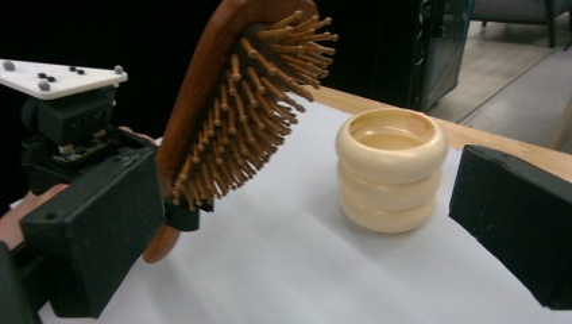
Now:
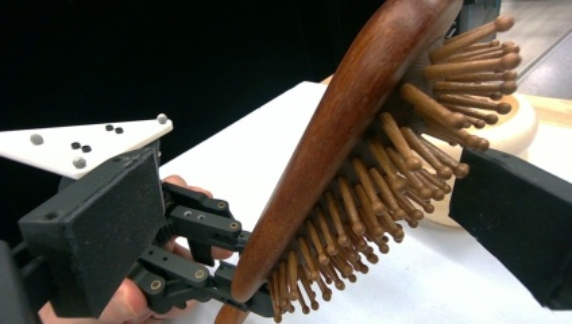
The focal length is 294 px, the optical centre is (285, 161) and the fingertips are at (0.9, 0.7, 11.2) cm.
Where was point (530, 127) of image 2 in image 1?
[442, 149]
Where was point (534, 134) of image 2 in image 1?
[444, 156]
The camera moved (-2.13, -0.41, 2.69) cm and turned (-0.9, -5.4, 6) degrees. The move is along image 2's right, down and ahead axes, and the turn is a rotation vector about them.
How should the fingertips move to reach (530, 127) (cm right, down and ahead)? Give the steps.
Match in image 1: (442, 149)
Lens distortion: small
With the camera's turn undone = (442, 149) rotated by (0.9, 5.4, -6) degrees = (477, 125)
Disparity in x = 477 - 530 = -53 px
Pixels from centre = 477 - 285 = 192 px
Depth = (focal length × move right - pixels from centre × move ahead) / disparity = (294 × (-2.13) - 192 × 2.69) / (-53) = (-626.22 - 516.48) / (-53) = -1142.7 / (-53) = 21.6 cm
Right of the camera ≈ 18.2 cm
Down from the camera ≈ -2.5 cm
Offset = (right, down, depth) - fingertips = (18.2, -2.5, 21.6) - (0.9, 0.7, 11.2) = (17.3, -3.2, 10.4) cm
Between the fingers? no
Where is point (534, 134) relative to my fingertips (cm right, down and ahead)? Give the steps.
Match in image 1: (444, 156)
Lens distortion: small
With the camera's turn undone = (444, 156) rotated by (0.9, 5.4, -6) degrees = (480, 132)
Disparity in x = 480 - 534 = -54 px
Pixels from centre = 480 - 285 = 195 px
Depth = (focal length × move right - pixels from centre × move ahead) / disparity = (294 × (-2.13) - 195 × 2.69) / (-54) = (-626.22 - 524.55) / (-54) = -1150.77 / (-54) = 21.3 cm
Right of the camera ≈ 18.3 cm
Down from the camera ≈ -2.0 cm
Offset = (right, down, depth) - fingertips = (18.3, -2.0, 21.3) - (0.9, 0.7, 11.2) = (17.4, -2.7, 10.1) cm
Between the fingers? no
